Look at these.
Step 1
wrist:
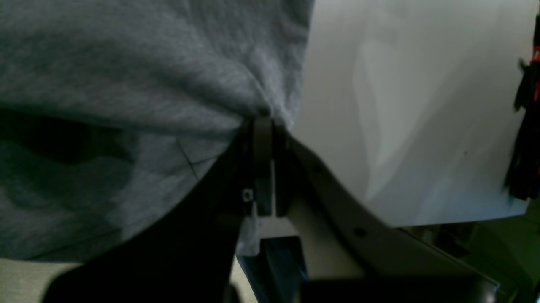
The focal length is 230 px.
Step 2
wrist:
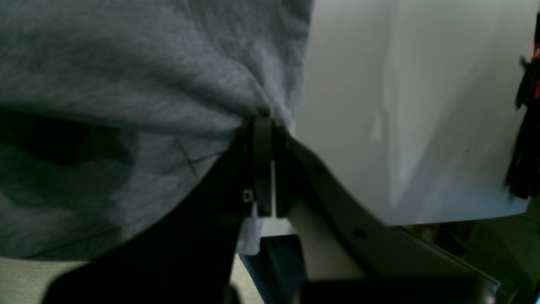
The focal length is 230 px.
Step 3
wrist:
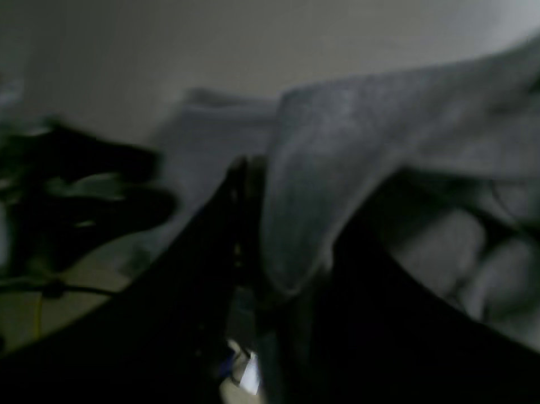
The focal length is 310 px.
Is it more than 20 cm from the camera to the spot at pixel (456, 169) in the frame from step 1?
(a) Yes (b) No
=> a
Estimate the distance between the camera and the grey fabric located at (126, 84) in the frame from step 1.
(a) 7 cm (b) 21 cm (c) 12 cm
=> c
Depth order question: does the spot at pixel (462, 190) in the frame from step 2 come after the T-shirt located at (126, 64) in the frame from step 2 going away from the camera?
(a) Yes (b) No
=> a
